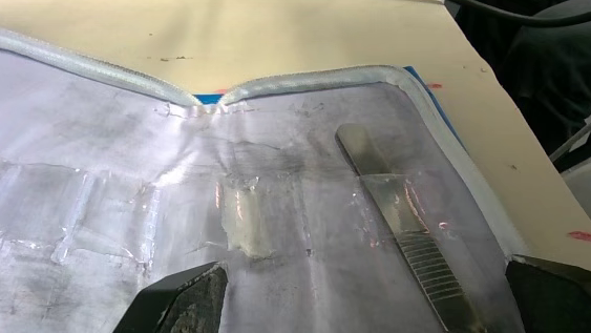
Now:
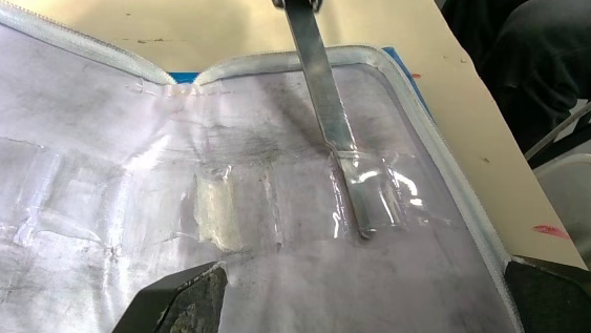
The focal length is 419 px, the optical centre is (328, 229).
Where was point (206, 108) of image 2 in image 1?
[231, 125]
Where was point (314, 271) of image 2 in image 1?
[346, 281]
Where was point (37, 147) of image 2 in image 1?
[72, 170]
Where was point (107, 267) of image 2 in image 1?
[140, 282]
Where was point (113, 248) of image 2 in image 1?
[145, 263]
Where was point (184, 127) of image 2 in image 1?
[210, 143]
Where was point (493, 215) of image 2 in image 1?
[526, 222]
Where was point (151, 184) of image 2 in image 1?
[181, 200]
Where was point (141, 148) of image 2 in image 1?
[170, 166]
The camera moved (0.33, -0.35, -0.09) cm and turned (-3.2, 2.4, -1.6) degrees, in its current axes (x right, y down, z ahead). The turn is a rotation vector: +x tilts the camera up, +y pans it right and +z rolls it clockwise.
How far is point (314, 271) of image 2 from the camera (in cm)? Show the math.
In image 1: (346, 281)
Lens distortion: small
With the camera's turn undone = (346, 281) rotated by (3.2, -2.4, 1.6) degrees = (327, 258)
Shift in x = 327 − 314 = 13 px
Pixels from centre = 327 − 328 = -1 px
Depth = (focal length × move right − pixels from centre × move ahead) / shift = (419 × 0.33 − (-1) × (-0.09)) / 13 = (138.27 − 0.09) / 13 = 138.18 / 13 = 10.6 cm
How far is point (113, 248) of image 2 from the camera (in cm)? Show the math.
In image 1: (145, 263)
Lens distortion: small
With the camera's turn undone = (145, 263) rotated by (3.2, -2.4, 1.6) degrees = (124, 235)
Shift in y = 235 − 248 = -13 px
Pixels from centre = 235 − 229 = 6 px
Depth = (focal length × move down − pixels from centre × move ahead) / shift = (419 × (-0.35) − 6 × (-0.09)) / (-13) = (-146.65 − (-0.54)) / (-13) = -146.11 / (-13) = 11.2 cm
